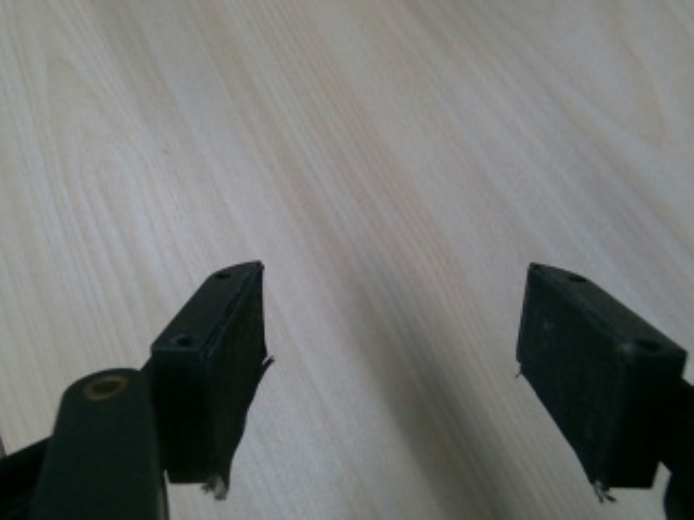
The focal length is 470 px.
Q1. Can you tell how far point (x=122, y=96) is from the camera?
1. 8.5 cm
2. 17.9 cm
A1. 2.

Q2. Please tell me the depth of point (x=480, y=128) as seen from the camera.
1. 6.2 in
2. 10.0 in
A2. 1.

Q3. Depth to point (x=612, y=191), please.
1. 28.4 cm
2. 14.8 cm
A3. 2.

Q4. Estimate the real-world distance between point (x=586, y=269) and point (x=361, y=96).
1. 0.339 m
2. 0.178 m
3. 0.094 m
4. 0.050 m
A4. 3.

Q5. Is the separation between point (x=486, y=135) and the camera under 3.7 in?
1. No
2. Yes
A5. 1.

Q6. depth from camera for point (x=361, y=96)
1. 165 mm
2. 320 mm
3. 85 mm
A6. 1.

